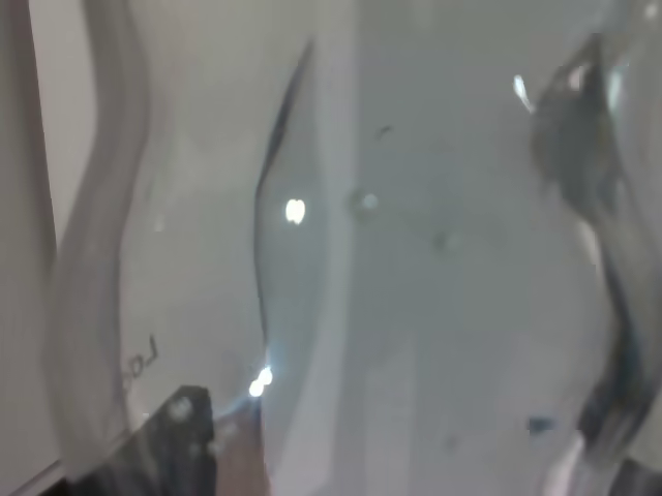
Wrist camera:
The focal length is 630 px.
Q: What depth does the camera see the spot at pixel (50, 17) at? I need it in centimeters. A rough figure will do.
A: Maybe 25 cm.
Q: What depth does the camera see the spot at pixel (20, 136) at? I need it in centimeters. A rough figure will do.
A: Maybe 30 cm.
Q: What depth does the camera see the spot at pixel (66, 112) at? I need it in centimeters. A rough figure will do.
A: Maybe 27 cm.
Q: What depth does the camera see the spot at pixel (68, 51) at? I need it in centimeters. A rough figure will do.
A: Maybe 26 cm.
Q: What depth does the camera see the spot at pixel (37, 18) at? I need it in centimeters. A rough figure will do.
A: Maybe 26 cm.
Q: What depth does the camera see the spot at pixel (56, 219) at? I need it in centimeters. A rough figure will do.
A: Maybe 31 cm.
